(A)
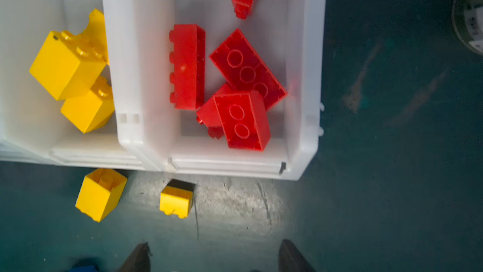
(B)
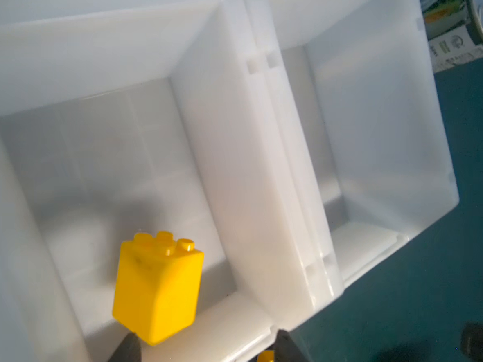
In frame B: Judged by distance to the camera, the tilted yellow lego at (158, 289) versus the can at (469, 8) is closer.
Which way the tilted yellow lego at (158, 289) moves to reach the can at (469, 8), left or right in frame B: right.
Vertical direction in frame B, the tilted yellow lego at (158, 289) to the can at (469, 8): up.
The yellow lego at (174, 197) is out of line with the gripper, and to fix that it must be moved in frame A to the right.
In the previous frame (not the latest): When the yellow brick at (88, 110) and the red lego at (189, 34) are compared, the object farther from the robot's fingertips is the yellow brick.
